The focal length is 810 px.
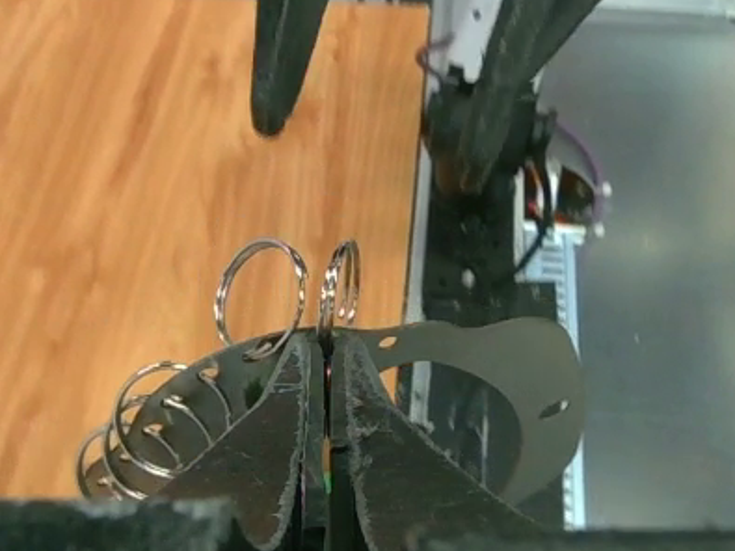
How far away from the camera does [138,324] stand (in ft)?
2.02

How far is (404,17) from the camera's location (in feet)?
2.61

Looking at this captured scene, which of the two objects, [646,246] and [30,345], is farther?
[646,246]

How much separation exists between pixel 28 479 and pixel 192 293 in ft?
0.59

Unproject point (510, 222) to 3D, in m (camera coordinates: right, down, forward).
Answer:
(0.116, -0.043, 0.660)

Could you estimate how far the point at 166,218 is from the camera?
0.67 metres

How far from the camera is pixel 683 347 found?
0.61 meters

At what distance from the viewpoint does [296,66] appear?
0.474ft

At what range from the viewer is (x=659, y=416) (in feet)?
1.91

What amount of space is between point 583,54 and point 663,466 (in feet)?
1.31

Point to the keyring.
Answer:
[481, 378]

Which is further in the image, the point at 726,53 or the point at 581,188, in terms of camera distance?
the point at 726,53

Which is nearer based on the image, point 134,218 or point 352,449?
point 352,449

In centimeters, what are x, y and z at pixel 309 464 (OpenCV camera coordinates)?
(-0.7, 2.1, 9.1)

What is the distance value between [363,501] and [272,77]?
9.0cm

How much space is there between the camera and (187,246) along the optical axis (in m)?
0.65

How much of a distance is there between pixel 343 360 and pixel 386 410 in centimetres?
2.3

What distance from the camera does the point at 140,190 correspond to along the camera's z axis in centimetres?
68.1
